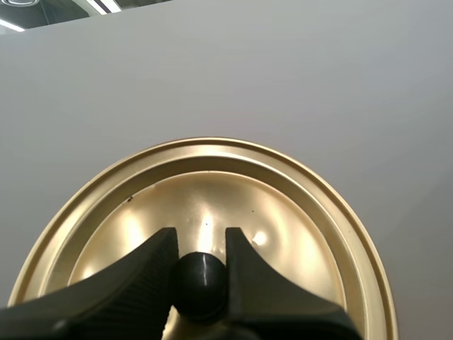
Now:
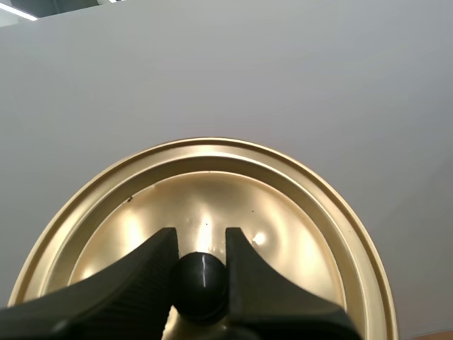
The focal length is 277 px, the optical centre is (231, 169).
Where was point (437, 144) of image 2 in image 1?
[439, 157]
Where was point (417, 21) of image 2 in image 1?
[416, 35]
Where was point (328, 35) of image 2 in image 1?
[328, 48]
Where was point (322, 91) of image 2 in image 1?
[322, 104]
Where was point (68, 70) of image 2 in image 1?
[56, 83]
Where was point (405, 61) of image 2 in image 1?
[405, 75]
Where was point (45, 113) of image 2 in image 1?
[31, 129]
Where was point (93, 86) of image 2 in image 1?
[82, 100]
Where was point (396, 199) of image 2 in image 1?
[399, 214]
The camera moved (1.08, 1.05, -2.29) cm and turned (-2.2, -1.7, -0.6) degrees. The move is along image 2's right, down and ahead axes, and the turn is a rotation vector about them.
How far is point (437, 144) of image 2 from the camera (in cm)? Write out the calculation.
In image 1: (439, 157)
Lens distortion: small
Corrected for the turn = (439, 157) rotated by (2.2, 1.7, 0.6) degrees = (453, 148)
Shift in x = 453 − 437 = 16 px
Pixels from centre = 453 − 231 = 222 px
Depth = (focal length × move right − pixels from centre × move ahead) / shift = (277 × 1.08 − 222 × (-2.29)) / 16 = (299.16 − (-508.38)) / 16 = 807.54 / 16 = 50.5 cm
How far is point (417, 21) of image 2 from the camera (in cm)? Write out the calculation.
In image 1: (416, 35)
Lens distortion: small
Corrected for the turn = (416, 35) rotated by (2.2, 1.7, 0.6) degrees = (434, 21)
Shift in x = 434 − 417 = 17 px
Pixels from centre = 434 − 231 = 203 px
Depth = (focal length × move right − pixels from centre × move ahead) / shift = (277 × 1.08 − 203 × (-2.29)) / 17 = (299.16 − (-464.87)) / 17 = 764.03 / 17 = 44.9 cm
